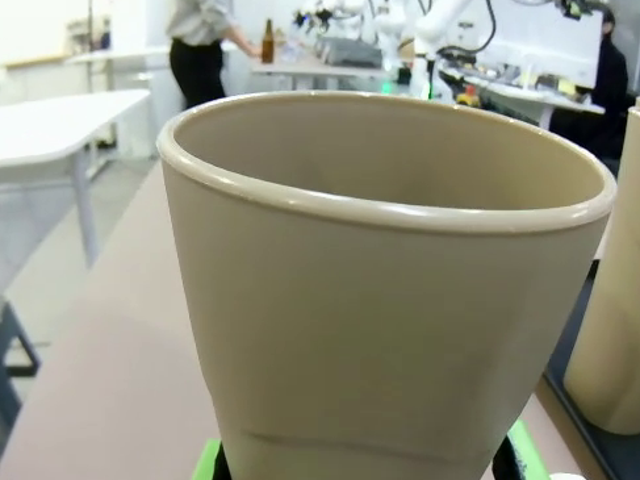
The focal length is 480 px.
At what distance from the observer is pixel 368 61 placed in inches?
79.03

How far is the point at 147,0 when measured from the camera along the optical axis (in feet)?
10.03

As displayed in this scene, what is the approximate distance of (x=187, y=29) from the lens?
83.76 inches

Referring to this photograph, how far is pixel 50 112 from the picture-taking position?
3.158ft

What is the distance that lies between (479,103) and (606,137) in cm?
89.4

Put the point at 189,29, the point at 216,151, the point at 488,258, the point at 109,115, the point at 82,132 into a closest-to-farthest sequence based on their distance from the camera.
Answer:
1. the point at 488,258
2. the point at 216,151
3. the point at 82,132
4. the point at 109,115
5. the point at 189,29

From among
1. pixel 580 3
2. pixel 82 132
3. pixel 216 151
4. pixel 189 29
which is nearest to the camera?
pixel 216 151

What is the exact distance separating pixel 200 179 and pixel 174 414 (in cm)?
19.5

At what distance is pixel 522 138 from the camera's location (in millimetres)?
101

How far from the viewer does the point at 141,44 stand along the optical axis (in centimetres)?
314.1

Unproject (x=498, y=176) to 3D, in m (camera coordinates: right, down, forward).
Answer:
(0.042, -0.016, 0.108)

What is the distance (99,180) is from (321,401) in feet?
10.55

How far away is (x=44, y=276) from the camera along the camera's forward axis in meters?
1.91

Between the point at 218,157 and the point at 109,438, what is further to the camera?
the point at 109,438

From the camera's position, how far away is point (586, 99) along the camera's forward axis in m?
1.95

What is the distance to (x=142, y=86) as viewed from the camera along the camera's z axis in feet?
10.50

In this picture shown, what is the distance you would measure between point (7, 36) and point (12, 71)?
103.5cm

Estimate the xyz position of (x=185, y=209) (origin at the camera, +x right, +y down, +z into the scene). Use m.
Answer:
(-0.019, -0.004, 0.065)

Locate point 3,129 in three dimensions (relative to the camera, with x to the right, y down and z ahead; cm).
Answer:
(-67.5, -24.7, 84.9)

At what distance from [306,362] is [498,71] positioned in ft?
7.79

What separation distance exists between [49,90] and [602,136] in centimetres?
382.0

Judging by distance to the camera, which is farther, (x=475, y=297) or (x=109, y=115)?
(x=109, y=115)
